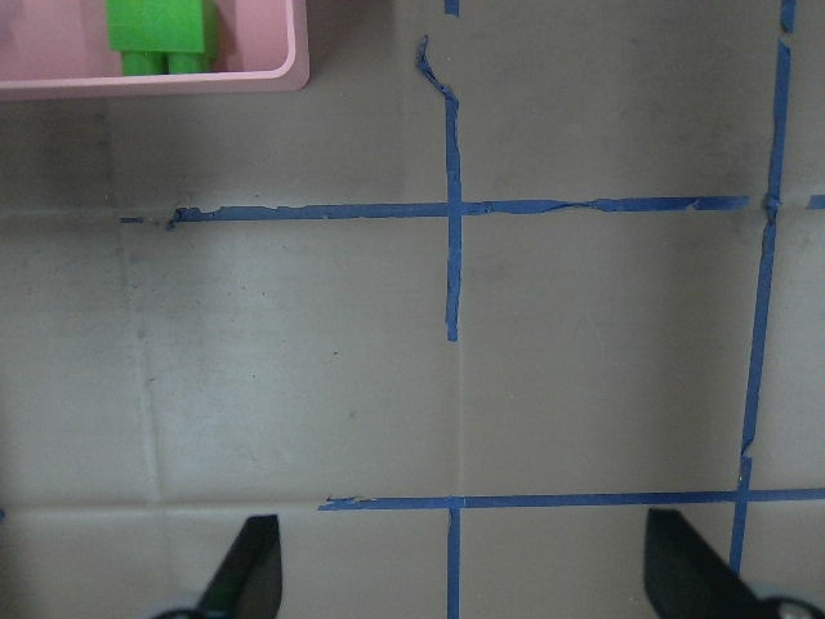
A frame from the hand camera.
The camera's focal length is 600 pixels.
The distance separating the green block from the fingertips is 379 millimeters.
